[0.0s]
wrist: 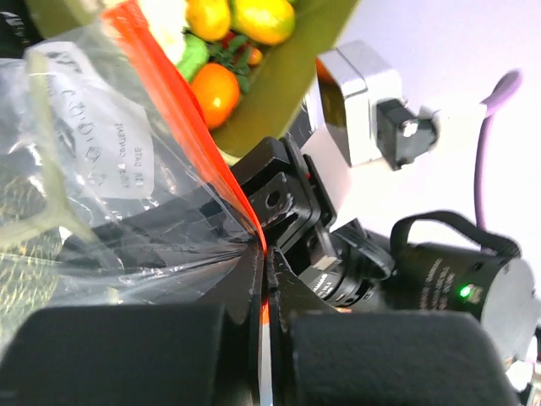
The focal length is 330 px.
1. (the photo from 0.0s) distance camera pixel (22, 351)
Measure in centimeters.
3.2 cm
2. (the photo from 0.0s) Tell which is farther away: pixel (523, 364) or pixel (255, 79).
Pixel (255, 79)
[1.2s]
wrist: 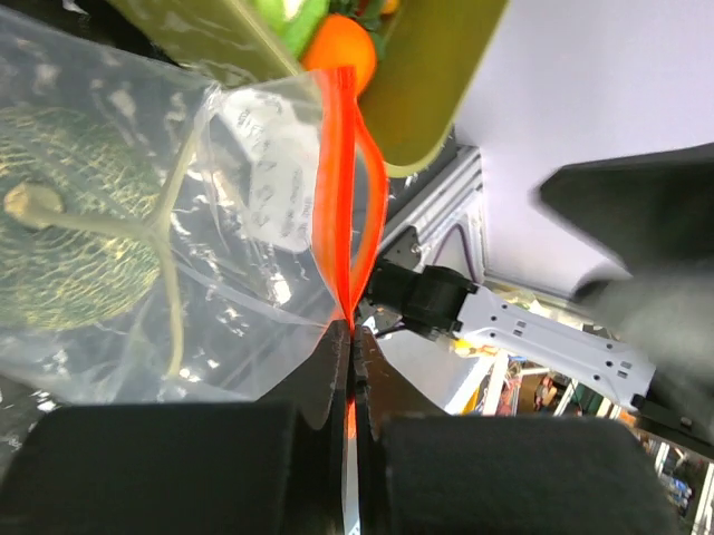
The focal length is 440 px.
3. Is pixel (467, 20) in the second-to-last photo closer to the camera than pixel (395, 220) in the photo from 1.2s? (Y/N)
Y
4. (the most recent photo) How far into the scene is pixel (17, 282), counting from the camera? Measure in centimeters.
30.0 cm
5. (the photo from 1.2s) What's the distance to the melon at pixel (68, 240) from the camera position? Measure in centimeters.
31.3 cm
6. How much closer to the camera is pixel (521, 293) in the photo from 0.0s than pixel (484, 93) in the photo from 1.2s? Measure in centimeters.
52.3 cm
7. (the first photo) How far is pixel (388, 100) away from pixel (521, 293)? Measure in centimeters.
11.5 cm
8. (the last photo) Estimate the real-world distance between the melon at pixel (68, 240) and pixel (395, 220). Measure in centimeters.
41.2 cm
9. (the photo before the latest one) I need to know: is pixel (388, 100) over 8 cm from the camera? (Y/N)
Y
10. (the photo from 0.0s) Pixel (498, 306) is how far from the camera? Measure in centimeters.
14.6 cm
